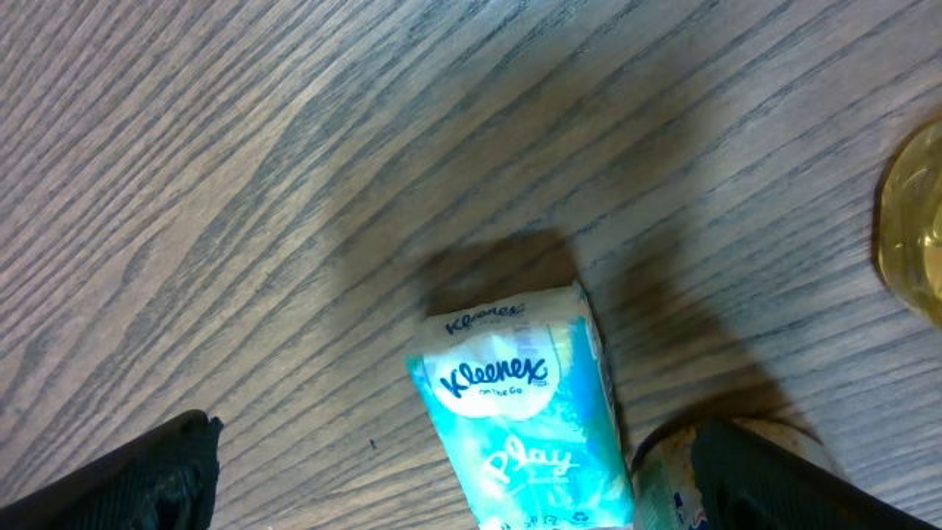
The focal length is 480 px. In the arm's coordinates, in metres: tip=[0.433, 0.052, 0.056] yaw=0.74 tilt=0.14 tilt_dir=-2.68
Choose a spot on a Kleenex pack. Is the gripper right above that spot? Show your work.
Kleenex pack: pixel (508, 373)
Spot straight below the gripper: (485, 340)
Offset right in the picture ≈ 0.006 m
Offset up in the picture ≈ -0.008 m
Picture right, in the arm's axes = (cos(yaw), sin(yaw)) = (cos(0.74), sin(0.74)) = (0.738, 0.674)
Picture up, in the arm's axes = (-sin(yaw), cos(yaw)) = (-0.674, 0.738)
Move = offset right · picture right + offset up · picture up = 0.006 · (0.738, 0.674) + (-0.008) · (-0.674, 0.738) = (0.010, -0.002) m
Goal = tip + move = (0.433, 0.052) + (0.010, -0.002) = (0.443, 0.050) m
Distance to move = √(0.010² + (-0.002)²) = 0.010 m
Lined up (within 0.02 m)? 0.010 < 0.02, so yes
